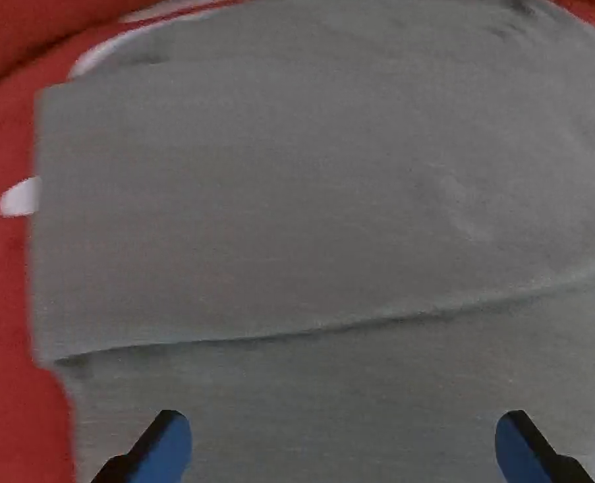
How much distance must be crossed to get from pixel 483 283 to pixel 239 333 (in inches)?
4.61

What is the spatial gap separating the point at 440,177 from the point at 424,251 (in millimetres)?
40

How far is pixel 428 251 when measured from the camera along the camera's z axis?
18.5 cm

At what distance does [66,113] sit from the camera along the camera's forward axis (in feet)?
0.69

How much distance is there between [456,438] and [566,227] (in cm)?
12.7

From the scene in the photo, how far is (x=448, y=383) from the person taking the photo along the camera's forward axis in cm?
16.9

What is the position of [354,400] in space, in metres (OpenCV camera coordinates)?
(0.025, 0.070, 0.169)

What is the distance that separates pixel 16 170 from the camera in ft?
0.74

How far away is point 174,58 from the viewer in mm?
215

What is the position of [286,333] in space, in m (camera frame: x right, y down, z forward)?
(-0.005, 0.040, 0.177)

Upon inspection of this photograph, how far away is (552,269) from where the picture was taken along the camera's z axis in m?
0.18

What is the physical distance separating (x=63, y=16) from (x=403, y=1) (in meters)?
0.24

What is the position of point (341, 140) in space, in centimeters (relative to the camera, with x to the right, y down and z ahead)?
(2.1, -5.1, 19.8)

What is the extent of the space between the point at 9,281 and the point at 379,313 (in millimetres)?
205

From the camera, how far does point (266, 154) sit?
197mm

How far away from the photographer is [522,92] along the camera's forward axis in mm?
203

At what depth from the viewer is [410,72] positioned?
20.4 cm

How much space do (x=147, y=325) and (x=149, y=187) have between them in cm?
6.7
